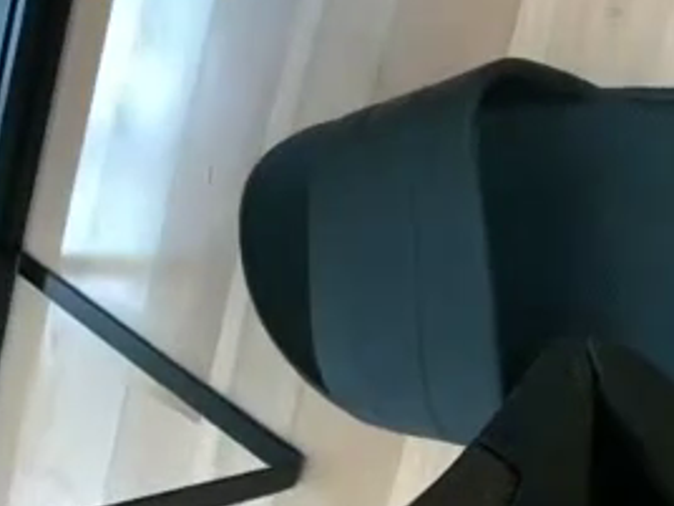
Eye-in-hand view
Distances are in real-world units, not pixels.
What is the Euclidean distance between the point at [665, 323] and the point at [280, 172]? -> Around 0.121 m
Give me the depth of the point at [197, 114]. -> Around 0.327 m
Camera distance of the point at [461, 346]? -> Around 0.173 m
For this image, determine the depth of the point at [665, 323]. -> Around 0.173 m
